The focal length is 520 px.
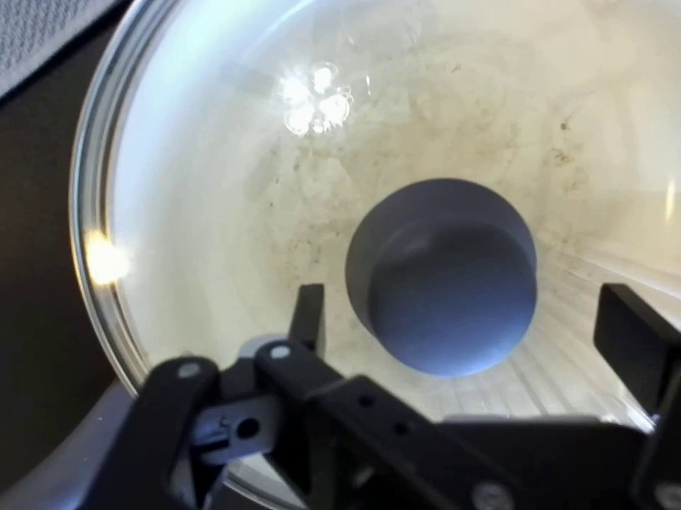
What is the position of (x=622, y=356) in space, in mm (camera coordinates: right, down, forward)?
(79, 29, 143)

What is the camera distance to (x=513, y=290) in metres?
0.151

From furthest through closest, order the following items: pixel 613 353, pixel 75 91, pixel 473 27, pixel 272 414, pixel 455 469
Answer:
pixel 75 91, pixel 473 27, pixel 613 353, pixel 272 414, pixel 455 469

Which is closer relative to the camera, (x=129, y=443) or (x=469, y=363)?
(x=129, y=443)

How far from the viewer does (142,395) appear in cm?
10.2

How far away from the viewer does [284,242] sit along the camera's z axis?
27.0cm

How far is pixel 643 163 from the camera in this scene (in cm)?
24.0

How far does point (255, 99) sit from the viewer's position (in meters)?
0.246

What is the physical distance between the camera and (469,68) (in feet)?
0.798

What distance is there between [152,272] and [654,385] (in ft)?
0.676

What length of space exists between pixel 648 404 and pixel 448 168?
152 millimetres

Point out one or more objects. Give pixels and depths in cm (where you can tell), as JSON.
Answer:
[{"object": "clear glass lid", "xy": [229, 177]}, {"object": "dark round knob", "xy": [453, 304], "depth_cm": 15.3}]

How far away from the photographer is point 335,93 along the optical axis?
0.819 feet

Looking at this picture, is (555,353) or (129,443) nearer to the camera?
(129,443)

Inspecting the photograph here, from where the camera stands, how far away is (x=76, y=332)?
29.6 centimetres

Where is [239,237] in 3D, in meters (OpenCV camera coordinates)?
(-0.051, -0.009, 0.267)

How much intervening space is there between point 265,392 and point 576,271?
0.671 ft

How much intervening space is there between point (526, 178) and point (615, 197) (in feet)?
0.144
